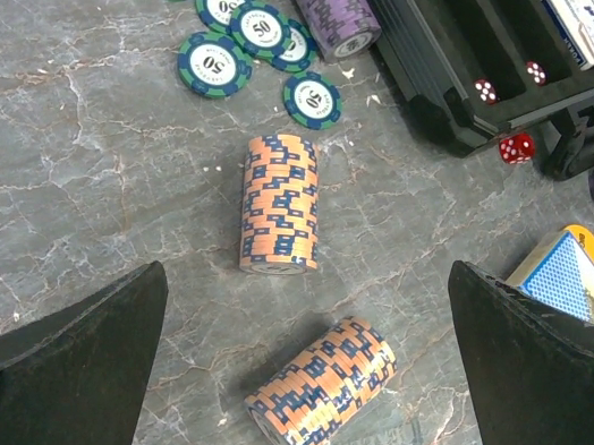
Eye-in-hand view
> Can you tell me the distance from the gripper's fingers to the red die at pixel (517,155) in inches?
10.7 inches
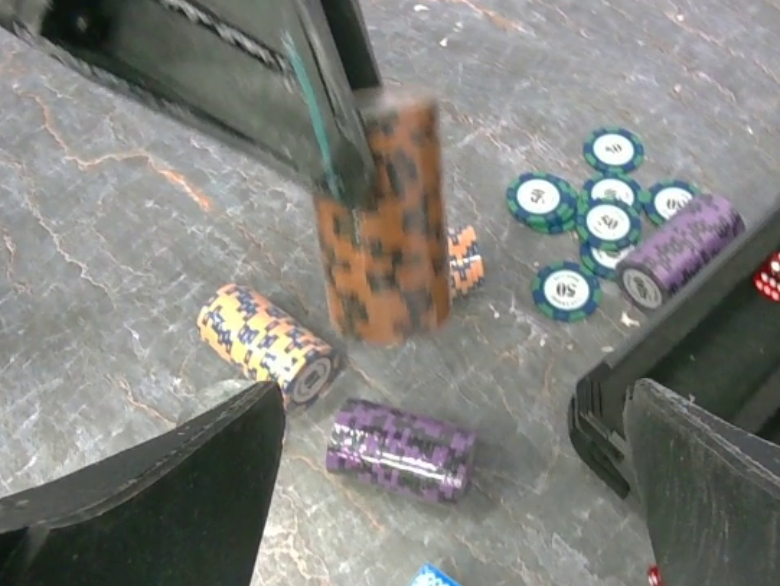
> Can you tell me the distance from the gripper's fingers to the red die at pixel (779,276) in inches?
9.3 inches
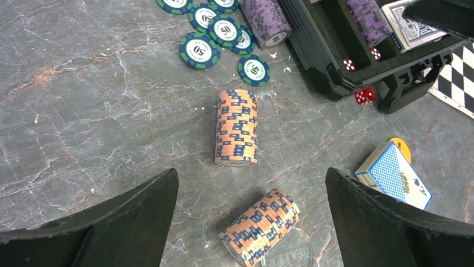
> Can you tell me the distance from the gripper's fingers to the red die at pixel (363,99) in inches?
10.2 inches
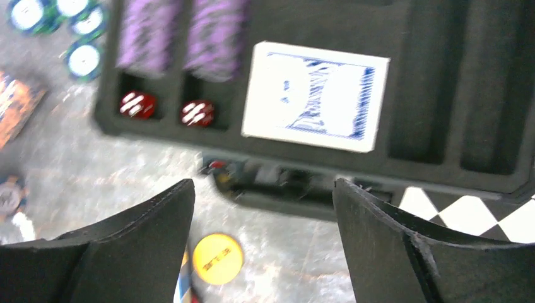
> Can you tell me the distance from the gripper's fingers to the yellow button in inches?
5.8 inches
